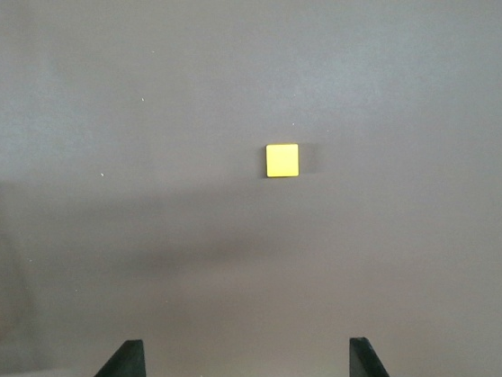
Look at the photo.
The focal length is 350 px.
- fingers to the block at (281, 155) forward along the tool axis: 39.8 cm.
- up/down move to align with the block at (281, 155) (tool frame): Up: 11.2 cm.
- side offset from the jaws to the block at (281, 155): Right: 3.1 cm.
